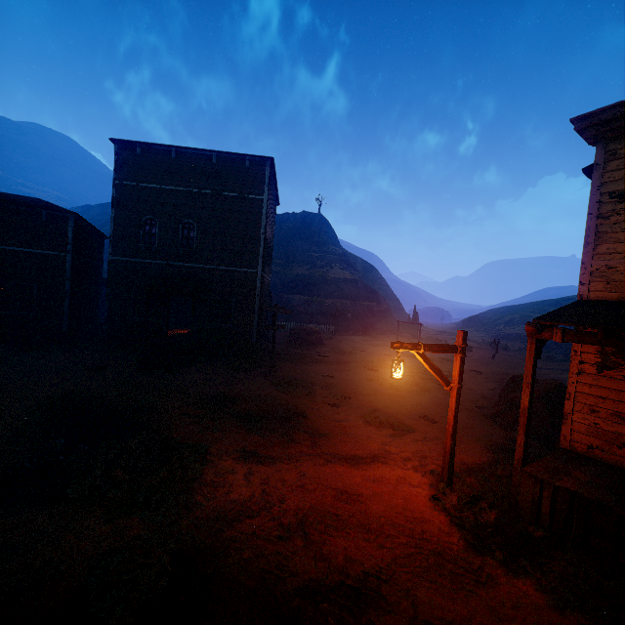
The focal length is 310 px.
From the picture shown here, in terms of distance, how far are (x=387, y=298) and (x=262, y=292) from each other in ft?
142

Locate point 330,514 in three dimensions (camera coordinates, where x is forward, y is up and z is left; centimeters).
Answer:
(556, -359, -32)

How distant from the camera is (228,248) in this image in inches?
672

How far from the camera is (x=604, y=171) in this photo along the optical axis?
6535mm

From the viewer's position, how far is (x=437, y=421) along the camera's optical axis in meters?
10.7

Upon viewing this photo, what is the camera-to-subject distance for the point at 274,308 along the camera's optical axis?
17.4 meters

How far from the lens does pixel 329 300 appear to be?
3750 cm

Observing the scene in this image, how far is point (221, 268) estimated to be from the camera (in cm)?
1709

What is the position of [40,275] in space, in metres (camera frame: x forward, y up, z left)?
(15.76, 1.85, 13.71)

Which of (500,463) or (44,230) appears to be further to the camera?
(44,230)

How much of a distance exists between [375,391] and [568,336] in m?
9.20

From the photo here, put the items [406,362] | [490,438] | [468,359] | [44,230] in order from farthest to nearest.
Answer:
1. [468,359]
2. [406,362]
3. [44,230]
4. [490,438]

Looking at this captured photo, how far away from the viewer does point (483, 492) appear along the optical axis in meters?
6.51

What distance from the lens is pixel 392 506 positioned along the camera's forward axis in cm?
593

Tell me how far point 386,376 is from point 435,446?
817cm

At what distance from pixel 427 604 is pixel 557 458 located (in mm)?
4230

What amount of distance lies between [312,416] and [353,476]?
3.39m

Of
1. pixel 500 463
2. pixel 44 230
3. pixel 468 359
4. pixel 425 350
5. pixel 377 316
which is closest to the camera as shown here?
pixel 425 350

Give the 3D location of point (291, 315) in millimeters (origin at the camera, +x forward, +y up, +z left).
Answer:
(34844, -381, 2341)

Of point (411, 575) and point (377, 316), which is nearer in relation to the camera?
point (411, 575)

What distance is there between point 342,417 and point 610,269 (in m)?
7.76

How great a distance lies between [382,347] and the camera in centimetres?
2759

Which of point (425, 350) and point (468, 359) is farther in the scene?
point (468, 359)
